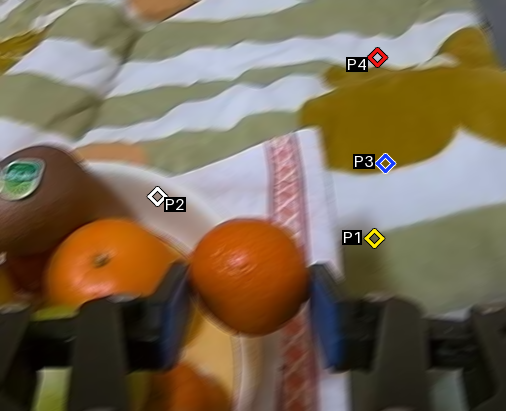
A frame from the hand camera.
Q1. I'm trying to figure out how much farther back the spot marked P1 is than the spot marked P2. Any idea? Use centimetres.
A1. 13

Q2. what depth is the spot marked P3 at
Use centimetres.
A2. 39

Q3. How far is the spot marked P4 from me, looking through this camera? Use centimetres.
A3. 57

